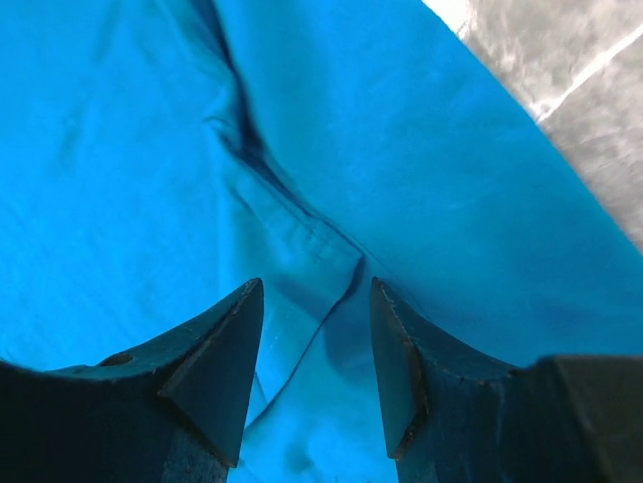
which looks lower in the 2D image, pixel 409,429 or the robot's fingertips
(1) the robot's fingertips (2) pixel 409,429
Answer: 2
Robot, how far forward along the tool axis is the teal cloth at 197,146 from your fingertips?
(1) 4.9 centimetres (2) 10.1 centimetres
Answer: 1
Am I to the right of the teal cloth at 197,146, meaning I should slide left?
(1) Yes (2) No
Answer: 1
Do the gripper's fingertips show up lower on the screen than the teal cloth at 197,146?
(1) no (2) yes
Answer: 2
